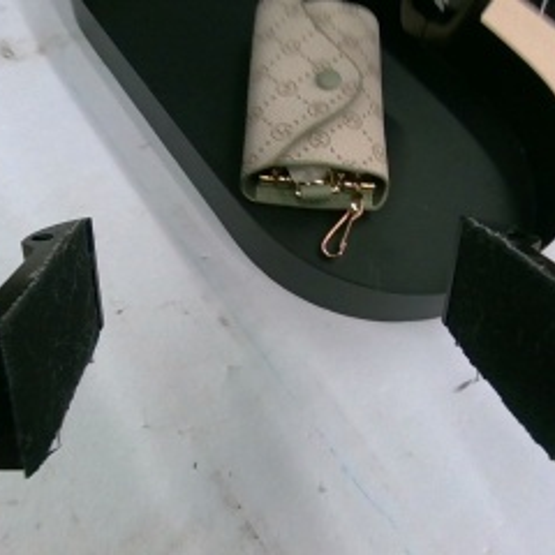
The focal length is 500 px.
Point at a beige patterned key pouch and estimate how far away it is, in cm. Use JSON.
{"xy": [313, 142], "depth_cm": 20.0}
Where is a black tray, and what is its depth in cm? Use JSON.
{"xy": [484, 156], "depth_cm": 23.6}
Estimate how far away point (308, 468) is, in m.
0.174
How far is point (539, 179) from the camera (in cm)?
22.2
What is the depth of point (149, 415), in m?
0.180
